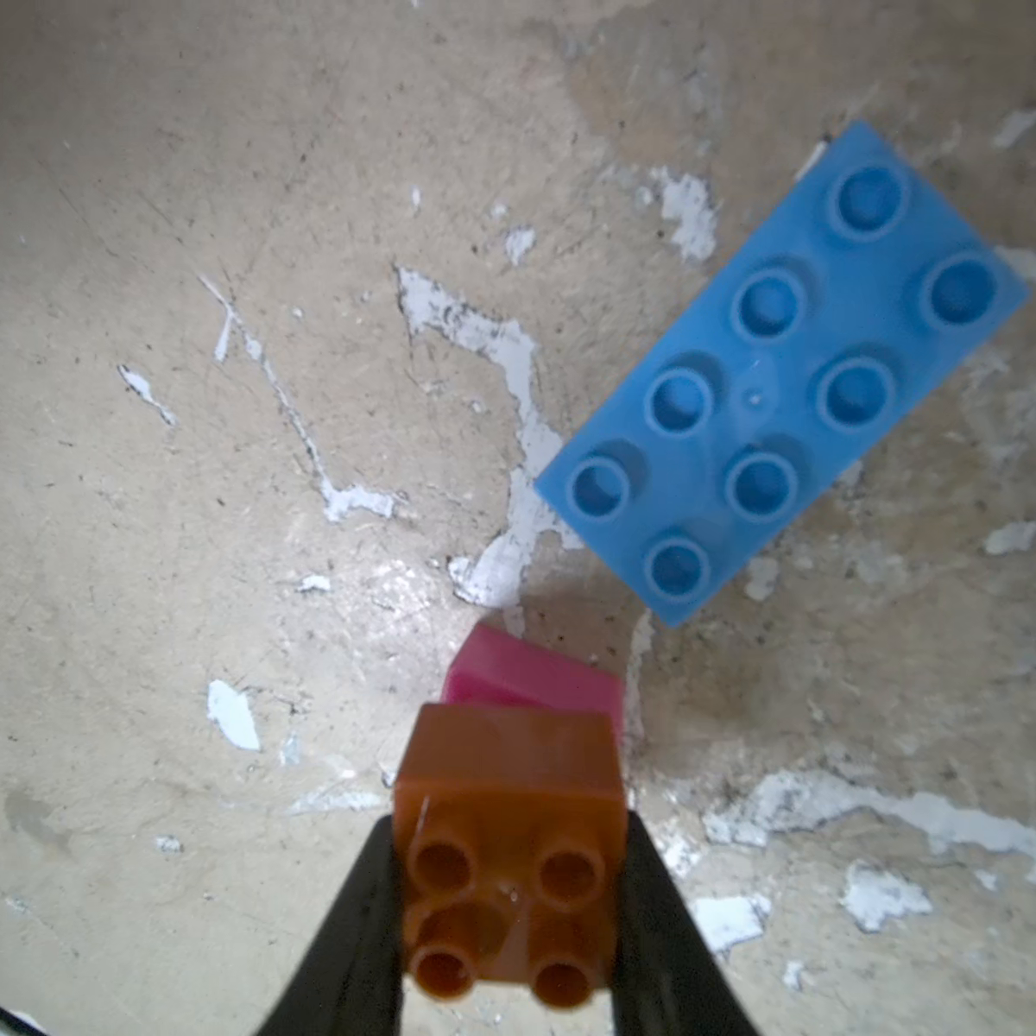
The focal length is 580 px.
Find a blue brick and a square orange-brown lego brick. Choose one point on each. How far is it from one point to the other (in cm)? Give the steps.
Blue brick: pixel (866, 289), depth ≈ 8.0 cm
Square orange-brown lego brick: pixel (509, 800), depth ≈ 7.8 cm
Offset in the image plane ≈ 8.1 cm
Depth offset = 8.0 − 7.8 = 0.2 cm
Total distance = √(offset in the image plane² + depth offset²) = √(8.1² + 0.2²) = 8.1 cm
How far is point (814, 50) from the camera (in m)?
0.09
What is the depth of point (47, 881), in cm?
16.2
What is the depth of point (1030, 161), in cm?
8.8
